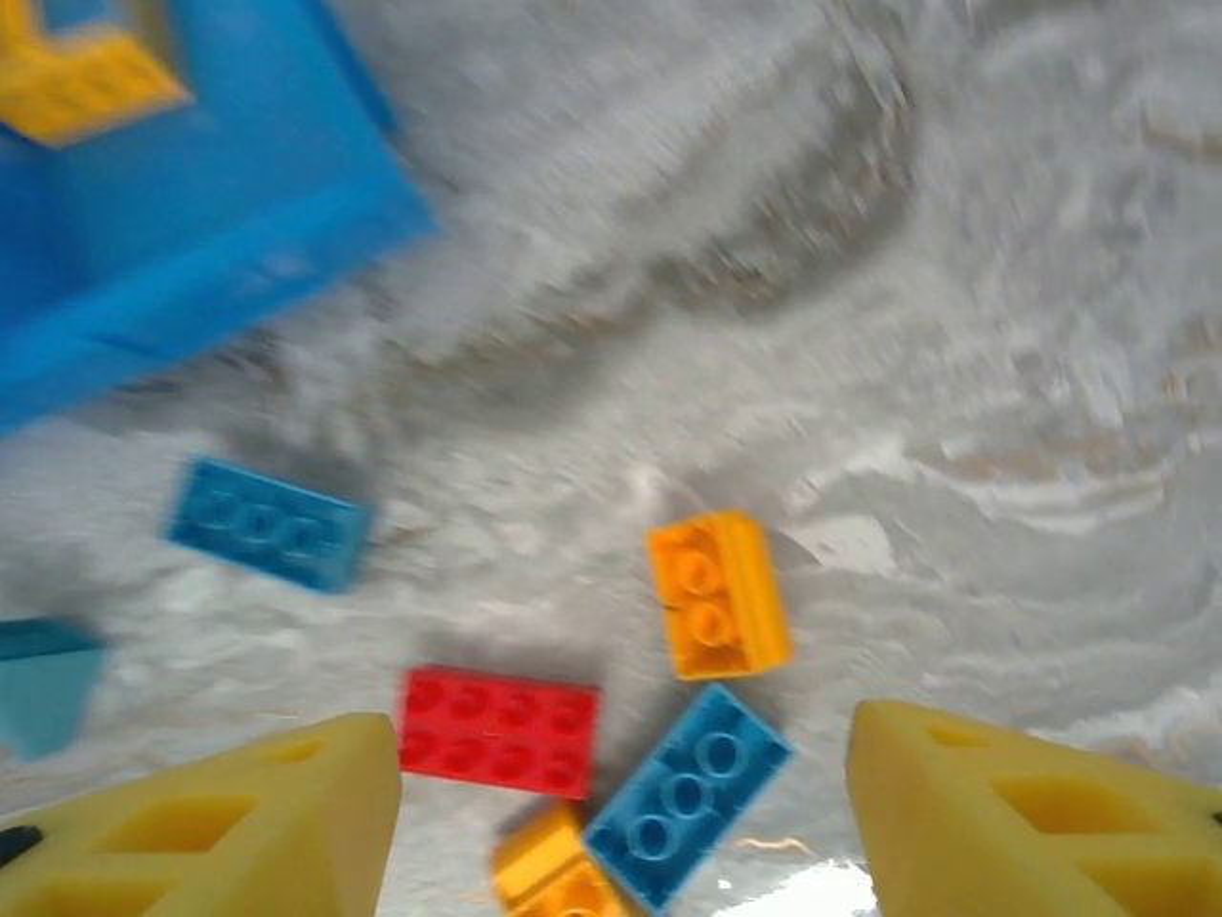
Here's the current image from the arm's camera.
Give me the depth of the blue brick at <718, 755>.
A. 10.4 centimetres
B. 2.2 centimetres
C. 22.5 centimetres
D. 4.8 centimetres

C.

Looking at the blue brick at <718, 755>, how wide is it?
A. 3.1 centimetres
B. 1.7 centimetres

A.

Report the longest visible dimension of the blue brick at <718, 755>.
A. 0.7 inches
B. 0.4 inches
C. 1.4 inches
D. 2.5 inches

D.

